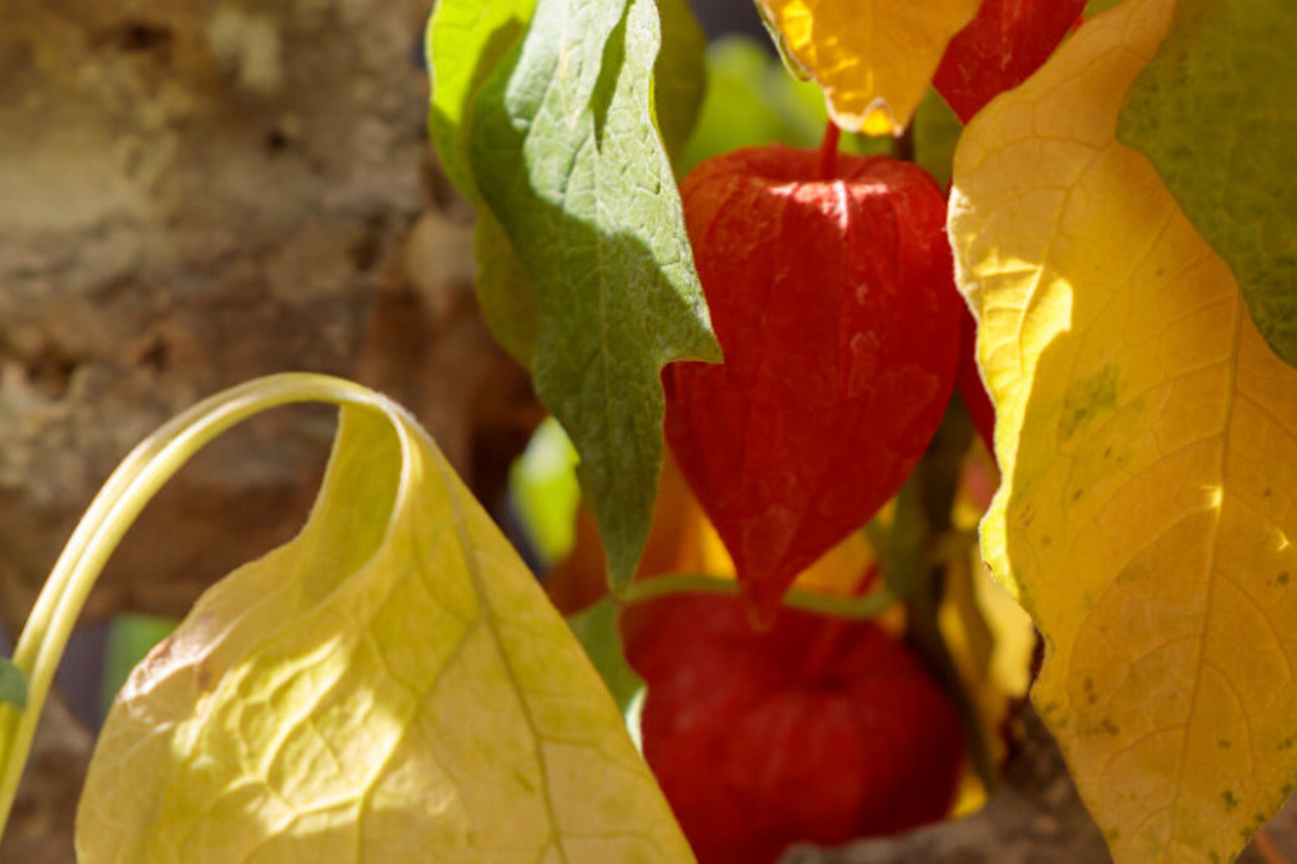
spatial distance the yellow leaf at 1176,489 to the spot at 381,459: 9.6 centimeters
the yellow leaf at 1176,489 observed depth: 38.1 centimeters
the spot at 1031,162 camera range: 37.9 centimeters
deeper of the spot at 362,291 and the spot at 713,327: The spot at 362,291
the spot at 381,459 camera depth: 40.9 centimeters
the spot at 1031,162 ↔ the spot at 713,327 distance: 4.7 centimeters
